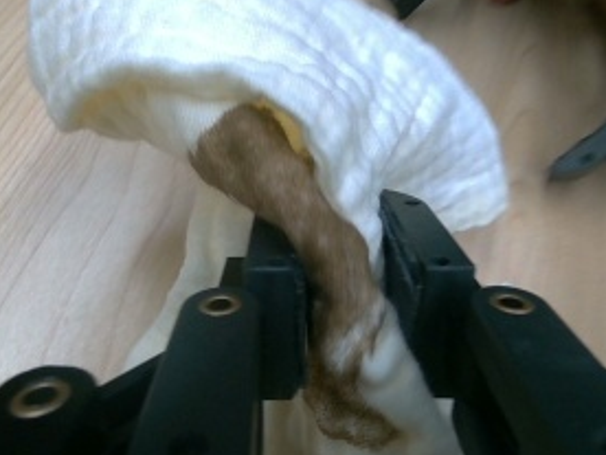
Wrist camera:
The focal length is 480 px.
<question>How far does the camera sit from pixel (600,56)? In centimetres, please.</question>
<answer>approximately 21.6 cm</answer>
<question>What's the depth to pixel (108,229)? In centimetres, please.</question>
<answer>approximately 14.0 cm</answer>
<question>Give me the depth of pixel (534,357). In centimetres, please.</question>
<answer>approximately 6.2 cm</answer>
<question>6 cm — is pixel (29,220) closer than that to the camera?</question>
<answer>no</answer>
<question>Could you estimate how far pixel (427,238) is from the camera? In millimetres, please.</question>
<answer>approximately 88 mm</answer>
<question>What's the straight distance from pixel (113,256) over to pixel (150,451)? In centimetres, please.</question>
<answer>approximately 9.7 cm</answer>
